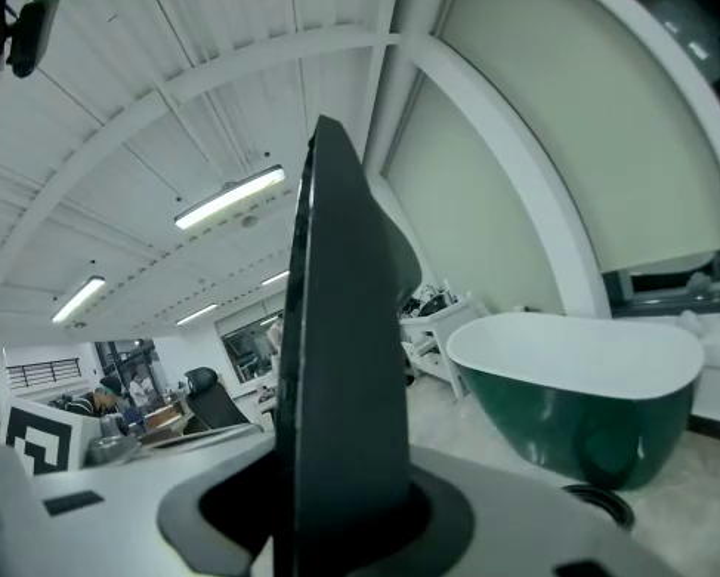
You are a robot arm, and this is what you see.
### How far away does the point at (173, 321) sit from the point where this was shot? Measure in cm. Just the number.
421.0

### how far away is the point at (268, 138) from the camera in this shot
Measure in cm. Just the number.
186.0

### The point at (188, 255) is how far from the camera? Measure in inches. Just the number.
98.9

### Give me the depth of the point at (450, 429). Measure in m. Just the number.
1.412

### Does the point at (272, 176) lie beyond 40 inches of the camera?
Yes

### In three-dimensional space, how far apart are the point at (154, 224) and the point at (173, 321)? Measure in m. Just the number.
3.569

